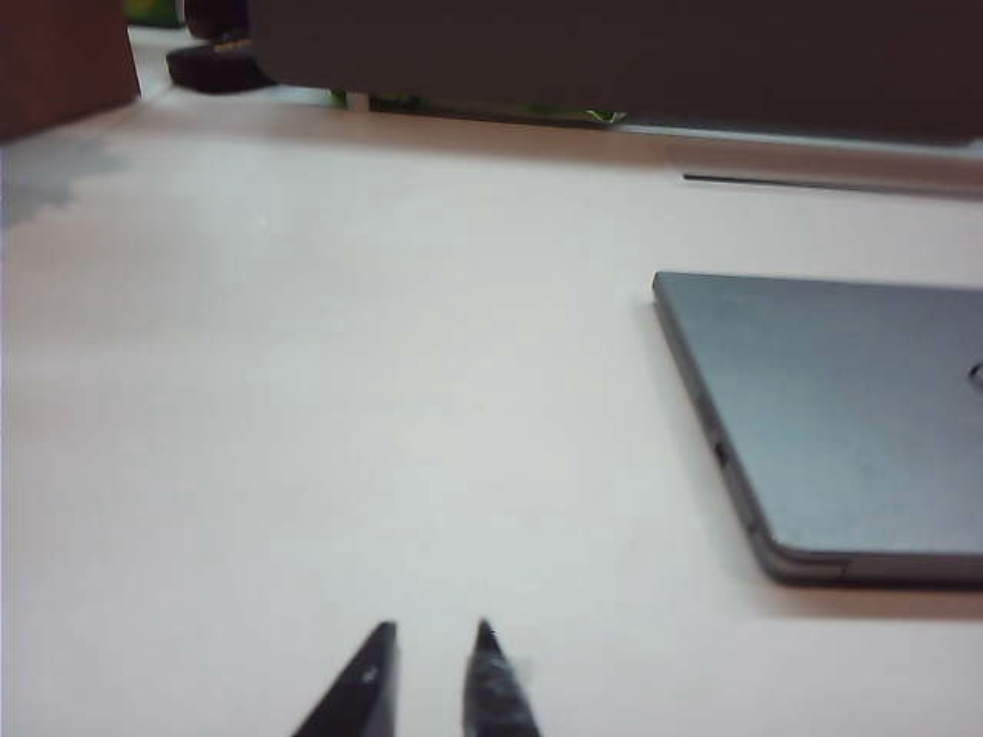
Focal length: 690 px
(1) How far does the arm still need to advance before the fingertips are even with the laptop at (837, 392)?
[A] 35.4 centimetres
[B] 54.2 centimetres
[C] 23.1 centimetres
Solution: C
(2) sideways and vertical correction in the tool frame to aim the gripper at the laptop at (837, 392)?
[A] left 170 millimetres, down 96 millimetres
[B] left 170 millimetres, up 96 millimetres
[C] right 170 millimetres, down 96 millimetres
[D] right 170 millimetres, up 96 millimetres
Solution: C
